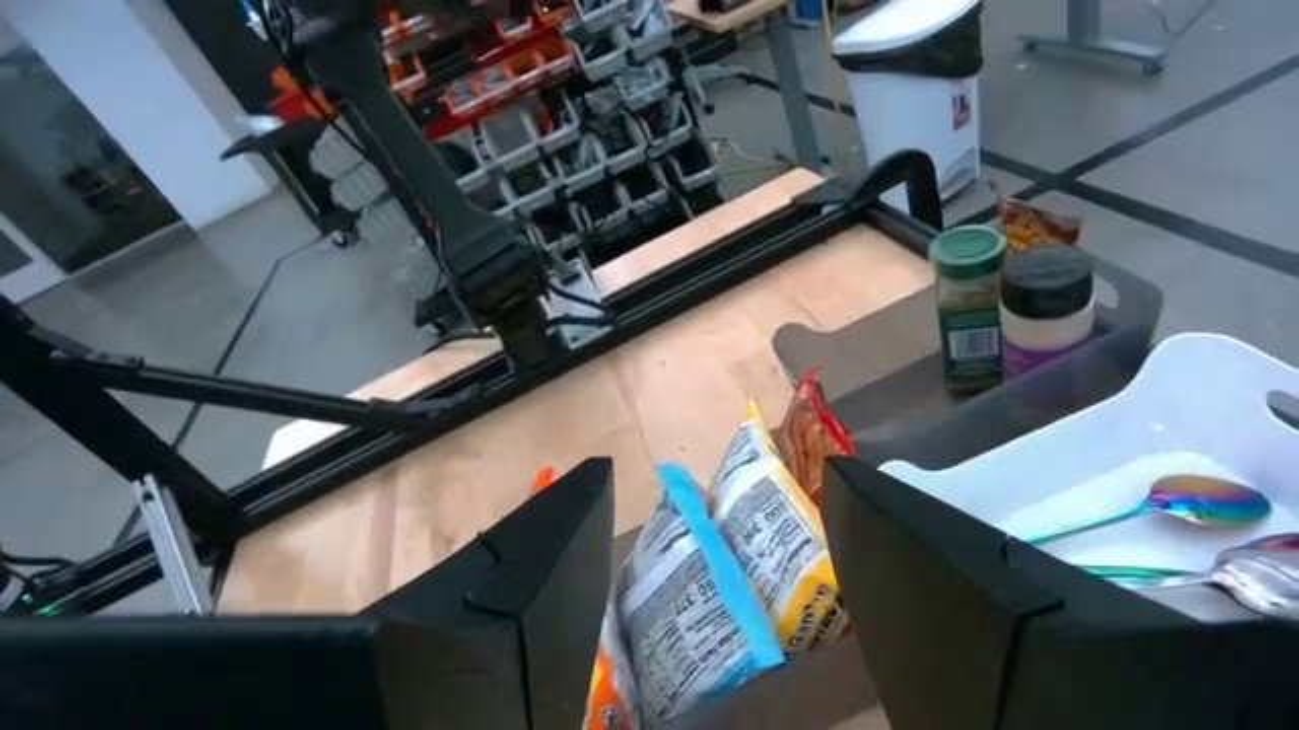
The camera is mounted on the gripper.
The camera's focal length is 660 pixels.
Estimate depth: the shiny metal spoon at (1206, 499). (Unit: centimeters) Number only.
32.8
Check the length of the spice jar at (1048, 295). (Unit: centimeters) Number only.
6.4
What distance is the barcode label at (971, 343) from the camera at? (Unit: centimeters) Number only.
42.4
